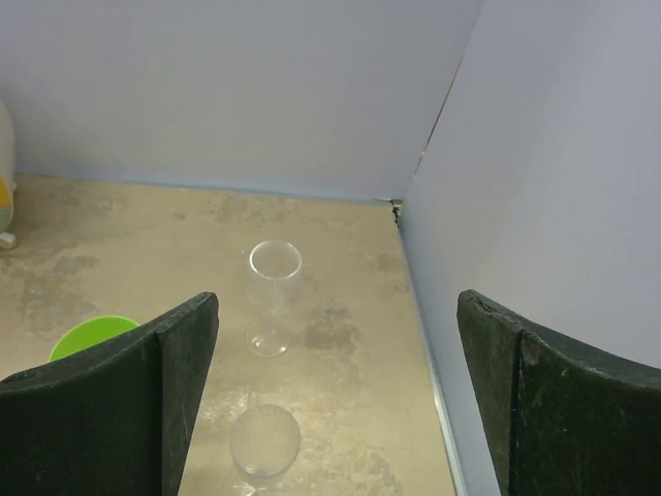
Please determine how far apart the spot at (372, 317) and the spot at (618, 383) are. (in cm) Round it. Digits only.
59

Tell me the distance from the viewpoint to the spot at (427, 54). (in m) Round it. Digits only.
0.65

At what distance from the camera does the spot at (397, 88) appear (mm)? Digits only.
686

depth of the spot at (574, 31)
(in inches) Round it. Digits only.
16

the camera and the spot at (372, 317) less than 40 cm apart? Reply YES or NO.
NO.

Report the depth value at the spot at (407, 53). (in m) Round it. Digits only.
0.64

